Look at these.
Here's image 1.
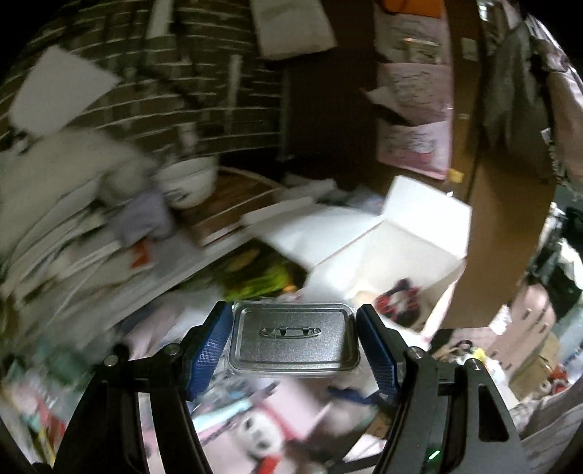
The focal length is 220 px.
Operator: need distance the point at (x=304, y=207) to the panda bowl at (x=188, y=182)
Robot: 19.7 centimetres
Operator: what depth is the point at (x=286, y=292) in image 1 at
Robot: 38.2 centimetres
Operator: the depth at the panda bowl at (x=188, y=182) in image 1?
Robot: 30.6 centimetres
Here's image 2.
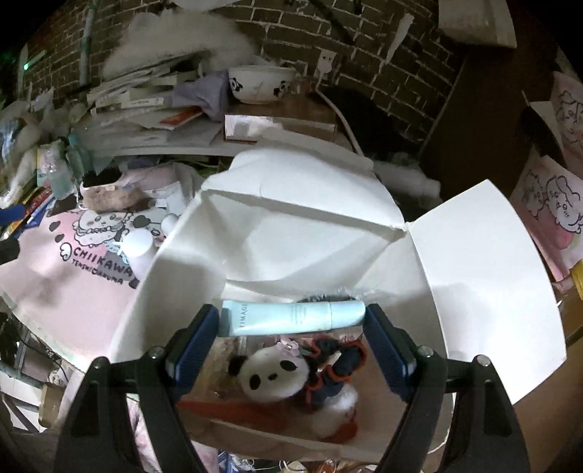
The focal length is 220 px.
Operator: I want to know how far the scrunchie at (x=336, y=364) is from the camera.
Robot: 15.2 centimetres
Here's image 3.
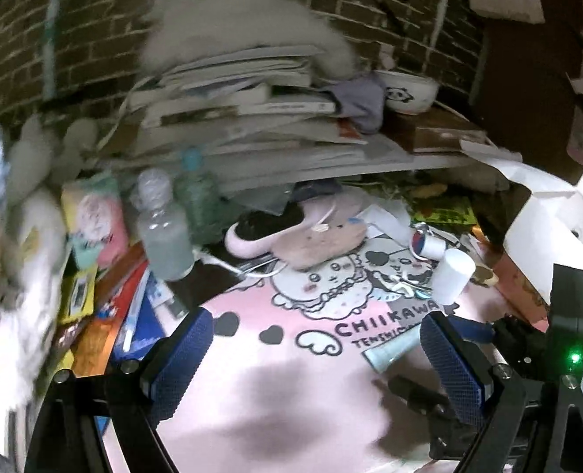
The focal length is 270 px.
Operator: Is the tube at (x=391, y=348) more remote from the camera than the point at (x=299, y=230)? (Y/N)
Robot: N
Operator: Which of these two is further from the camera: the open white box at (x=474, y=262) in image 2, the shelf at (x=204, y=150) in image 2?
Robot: The shelf
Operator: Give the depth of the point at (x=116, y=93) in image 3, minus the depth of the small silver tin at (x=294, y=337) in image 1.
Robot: 34.5 centimetres
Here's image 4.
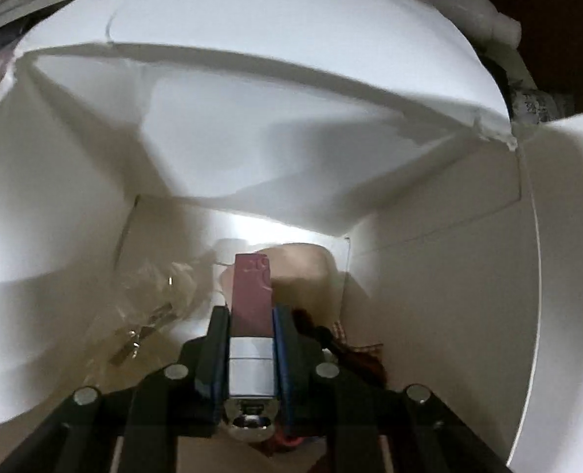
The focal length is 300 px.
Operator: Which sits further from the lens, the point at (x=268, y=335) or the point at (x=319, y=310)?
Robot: The point at (x=319, y=310)
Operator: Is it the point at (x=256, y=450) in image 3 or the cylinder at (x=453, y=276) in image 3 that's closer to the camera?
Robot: The point at (x=256, y=450) in image 3
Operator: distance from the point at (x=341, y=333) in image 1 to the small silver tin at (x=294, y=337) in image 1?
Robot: 2.5 centimetres
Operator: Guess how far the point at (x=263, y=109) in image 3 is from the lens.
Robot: 31.7 centimetres
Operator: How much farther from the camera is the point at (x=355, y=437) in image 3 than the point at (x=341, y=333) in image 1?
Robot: 4.2 centimetres
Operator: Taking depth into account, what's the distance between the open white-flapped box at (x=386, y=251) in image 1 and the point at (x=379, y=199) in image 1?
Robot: 27.6 centimetres
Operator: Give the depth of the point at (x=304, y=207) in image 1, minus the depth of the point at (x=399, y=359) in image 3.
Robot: 17.5 centimetres
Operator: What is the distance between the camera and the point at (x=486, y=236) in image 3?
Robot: 35.3 centimetres
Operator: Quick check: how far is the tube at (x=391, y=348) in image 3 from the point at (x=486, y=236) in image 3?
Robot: 27.8 centimetres
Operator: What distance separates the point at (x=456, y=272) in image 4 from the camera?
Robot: 8.6 centimetres
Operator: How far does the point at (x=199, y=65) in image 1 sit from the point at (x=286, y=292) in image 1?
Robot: 64.0 centimetres
